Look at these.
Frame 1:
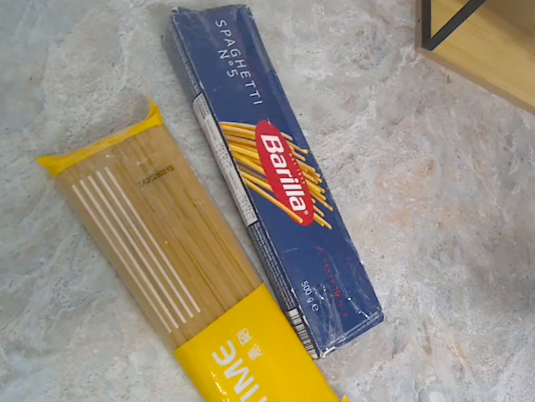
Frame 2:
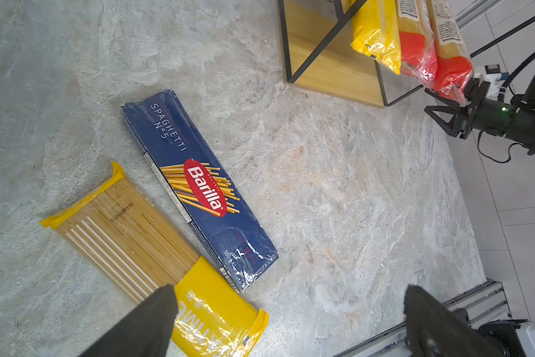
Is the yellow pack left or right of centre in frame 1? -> left
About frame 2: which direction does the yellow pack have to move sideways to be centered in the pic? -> left
